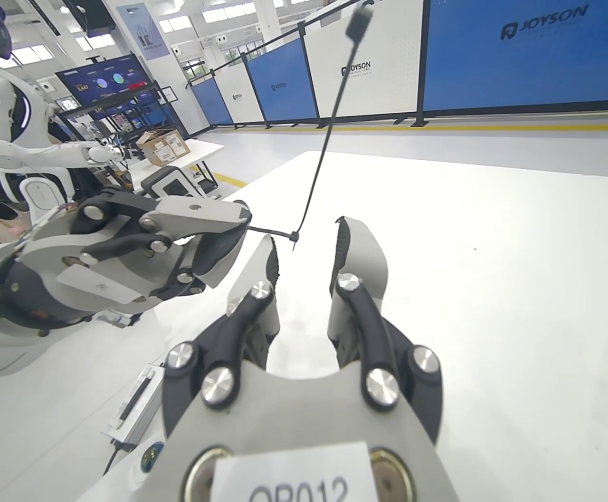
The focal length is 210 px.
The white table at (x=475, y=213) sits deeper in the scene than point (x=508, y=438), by 16.3 cm.
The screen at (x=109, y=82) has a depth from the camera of 265.6 cm.
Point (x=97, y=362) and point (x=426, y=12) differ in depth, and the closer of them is point (x=97, y=362).
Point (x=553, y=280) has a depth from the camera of 22.7 cm.
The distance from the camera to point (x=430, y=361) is 6.3 cm.
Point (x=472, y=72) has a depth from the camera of 156.1 cm.
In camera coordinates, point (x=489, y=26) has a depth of 136.4 cm.
